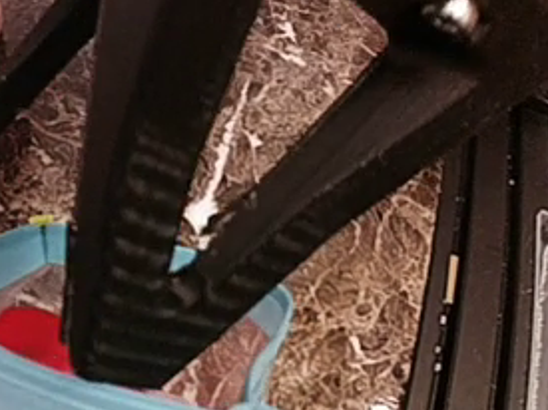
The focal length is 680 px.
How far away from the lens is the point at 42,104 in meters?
0.341

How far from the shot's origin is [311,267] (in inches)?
12.24

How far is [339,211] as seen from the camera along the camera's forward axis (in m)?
0.090

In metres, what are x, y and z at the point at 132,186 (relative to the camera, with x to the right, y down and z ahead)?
(-0.015, -0.002, 0.072)

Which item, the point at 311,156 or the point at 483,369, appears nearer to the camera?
the point at 311,156

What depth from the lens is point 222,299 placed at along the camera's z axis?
9.0 cm

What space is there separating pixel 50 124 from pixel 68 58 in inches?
6.92

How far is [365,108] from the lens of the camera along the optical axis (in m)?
0.091

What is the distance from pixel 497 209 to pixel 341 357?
135 mm

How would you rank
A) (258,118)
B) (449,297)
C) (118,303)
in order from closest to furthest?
1. (118,303)
2. (449,297)
3. (258,118)

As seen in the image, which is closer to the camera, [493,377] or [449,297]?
[493,377]

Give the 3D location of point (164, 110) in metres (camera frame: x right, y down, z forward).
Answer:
(-0.011, -0.010, 0.068)

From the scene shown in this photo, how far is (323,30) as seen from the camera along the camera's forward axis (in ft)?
1.410

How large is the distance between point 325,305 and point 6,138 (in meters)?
0.176

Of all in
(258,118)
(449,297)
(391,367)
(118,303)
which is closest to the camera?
(118,303)

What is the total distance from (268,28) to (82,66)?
0.120 meters

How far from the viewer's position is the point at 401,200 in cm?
35.0

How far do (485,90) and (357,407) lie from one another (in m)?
0.210

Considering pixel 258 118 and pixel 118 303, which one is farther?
pixel 258 118

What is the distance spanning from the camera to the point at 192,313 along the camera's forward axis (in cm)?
8.8

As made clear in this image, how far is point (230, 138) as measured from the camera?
0.352 metres

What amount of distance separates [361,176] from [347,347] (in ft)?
0.694

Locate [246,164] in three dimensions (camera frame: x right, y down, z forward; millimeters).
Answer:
(-14, -20, 343)
